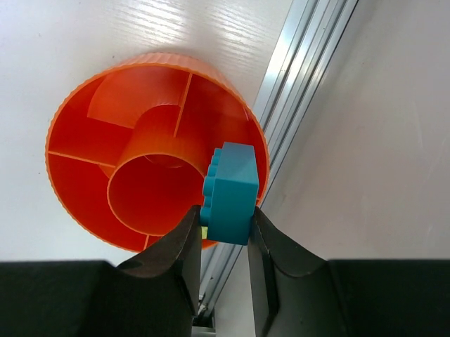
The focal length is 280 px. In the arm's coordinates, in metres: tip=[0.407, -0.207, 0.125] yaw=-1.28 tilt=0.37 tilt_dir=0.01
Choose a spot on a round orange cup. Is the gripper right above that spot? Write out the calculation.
Round orange cup: at (152, 102)
Spot straight below the gripper: (224, 212)
Gap right in the picture ≈ -0.050 m
Gap up in the picture ≈ 0.029 m
Picture right, in the arm's axes = (cos(yaw), sin(yaw)) = (cos(-1.28), sin(-1.28)) = (0.287, -0.958)
Picture up, in the arm's axes = (-sin(yaw), cos(yaw)) = (0.958, 0.287)
Move = gap right × picture right + gap up × picture up = -0.050 × (0.287, -0.958) + 0.029 × (0.958, 0.287) = (0.013, 0.056) m
New position = tip + move = (0.407, -0.207) + (0.013, 0.056) = (0.420, -0.151) m
Length of the move = √(0.013² + 0.056²) = 0.057 m
Lined up (within 0.02 m)? 0.057 ≥ 0.02, so no
